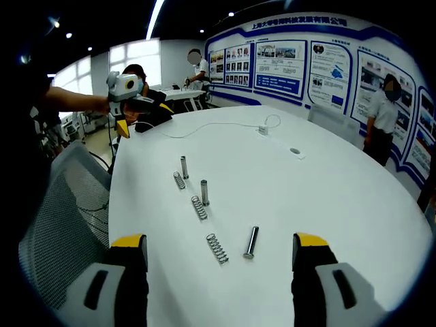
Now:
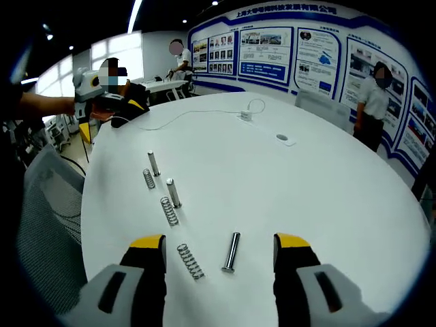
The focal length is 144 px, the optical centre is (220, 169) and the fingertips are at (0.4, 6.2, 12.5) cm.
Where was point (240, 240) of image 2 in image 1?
[258, 233]
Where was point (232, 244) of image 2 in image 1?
[252, 235]
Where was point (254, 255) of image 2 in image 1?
[270, 246]
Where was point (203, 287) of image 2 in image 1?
[227, 270]
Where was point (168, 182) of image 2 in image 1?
[202, 182]
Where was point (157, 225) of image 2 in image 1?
[187, 220]
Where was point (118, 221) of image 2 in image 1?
[149, 215]
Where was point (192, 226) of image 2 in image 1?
[219, 220]
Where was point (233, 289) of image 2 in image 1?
[252, 272]
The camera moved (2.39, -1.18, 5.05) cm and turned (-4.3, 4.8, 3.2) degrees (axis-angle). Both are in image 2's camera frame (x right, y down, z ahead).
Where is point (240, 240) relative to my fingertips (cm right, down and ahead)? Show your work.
Same point in image 1: (258, 233)
Lens distortion: small
Without the rotation = (258, 233) rotated by (4.3, -4.8, -3.2) degrees = (247, 218)
Parallax in y = 218 - 240 = -22 px
Pixels from centre = 218 - 169 = 49 px
Depth = (focal length * move down - pixels from centre * move ahead) / parallax = (144 * (-1.18) - 49 * 5.05) / (-22) = (-169.92 - 247.45) / (-22) = -417.37 / (-22) = 19.0 cm
Right of the camera ~ 2.9 cm
Down from the camera ~ 10.4 cm
Offset = (right, down, depth) - fingertips = (2.9, 10.4, 19.0) - (0.4, 6.2, 12.5) = (2.5, 4.2, 6.5) cm
Between the fingers? no
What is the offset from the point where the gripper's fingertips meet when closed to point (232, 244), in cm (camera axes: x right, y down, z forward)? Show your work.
Same point in image 1: (252, 235)
Lens distortion: small
Without the rotation = (252, 235) rotated by (4.3, -4.8, -3.2) degrees = (242, 220)
Parallax in y = 220 - 244 = -24 px
Pixels from centre = 220 - 169 = 51 px
Depth = (focal length * move down - pixels from centre * move ahead) / parallax = (144 * (-1.18) - 51 * 5.05) / (-24) = (-169.92 - 257.55) / (-24) = -427.47 / (-24) = 17.8 cm
Right of the camera ~ 1.7 cm
Down from the camera ~ 10.3 cm
Offset = (right, down, depth) - fingertips = (1.7, 10.3, 17.8) - (0.4, 6.2, 12.5) = (1.3, 4.1, 5.3) cm
Between the fingers? no
